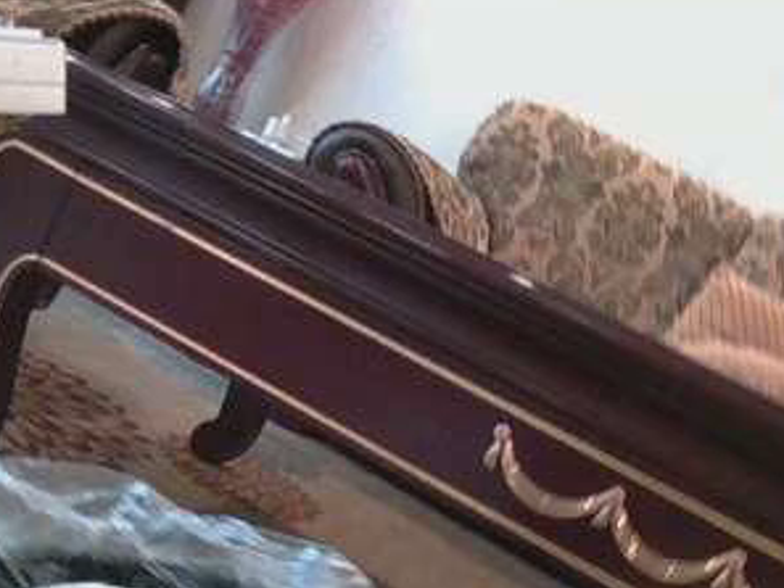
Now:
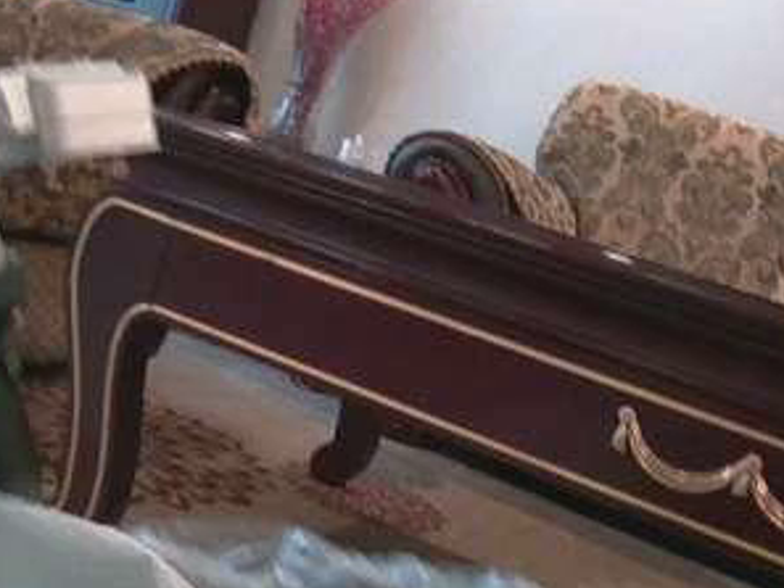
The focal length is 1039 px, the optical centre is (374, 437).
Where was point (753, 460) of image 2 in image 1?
[617, 493]
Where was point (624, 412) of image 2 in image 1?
[499, 430]
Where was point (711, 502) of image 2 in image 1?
[571, 528]
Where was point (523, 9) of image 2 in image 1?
[467, 16]
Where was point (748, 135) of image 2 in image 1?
[664, 175]
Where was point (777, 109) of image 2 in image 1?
[695, 154]
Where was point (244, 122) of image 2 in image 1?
[169, 85]
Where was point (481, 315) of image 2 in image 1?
[373, 314]
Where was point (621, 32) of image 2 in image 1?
[558, 55]
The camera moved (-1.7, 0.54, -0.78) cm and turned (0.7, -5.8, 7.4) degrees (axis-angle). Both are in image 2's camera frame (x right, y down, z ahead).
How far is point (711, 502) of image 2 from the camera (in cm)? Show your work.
Same point in image 1: (571, 528)
Lens distortion: small
Corrected for the turn = (571, 528) rotated by (-0.7, 5.8, -7.4) degrees = (694, 510)
Parallax in x = 694 - 711 = -17 px
Pixels from centre = 694 - 374 = 320 px
Depth = (focal length · move right - pixels from centre · move ahead) / parallax = (1039 · (-1.7) - 320 · (-0.78)) / (-17) = (-1766.3 - (-249.6)) / (-17) = -1516.7 / (-17) = 89.2 cm
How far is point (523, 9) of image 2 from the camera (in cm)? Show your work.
Same point in image 1: (467, 16)
Lens distortion: small
Corrected for the turn = (467, 16) rotated by (-0.7, 5.8, -7.4) degrees = (518, 11)
Parallax in x = 518 - 523 = -5 px, too small to triangulate
Depth by eye ≈ 305.0 cm
